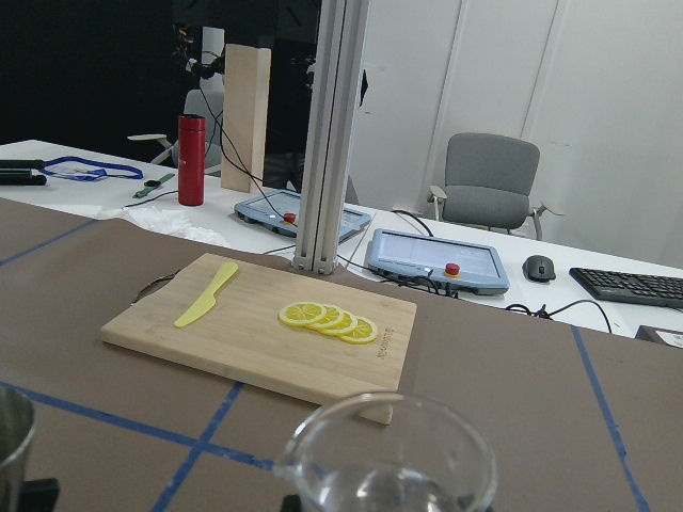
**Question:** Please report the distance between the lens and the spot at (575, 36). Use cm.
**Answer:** About 224.9 centimetres from the camera.

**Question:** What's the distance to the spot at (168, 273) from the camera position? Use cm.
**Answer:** Somewhere near 71.8 centimetres.

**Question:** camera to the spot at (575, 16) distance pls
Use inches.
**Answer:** The camera is 87.3 inches from the spot at (575, 16).

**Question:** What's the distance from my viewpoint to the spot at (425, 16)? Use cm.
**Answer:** Roughly 233.6 centimetres from the viewpoint.

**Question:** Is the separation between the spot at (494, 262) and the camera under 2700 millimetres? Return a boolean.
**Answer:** true

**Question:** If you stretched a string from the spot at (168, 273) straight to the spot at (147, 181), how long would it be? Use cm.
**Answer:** Best guess: 77.2 centimetres.

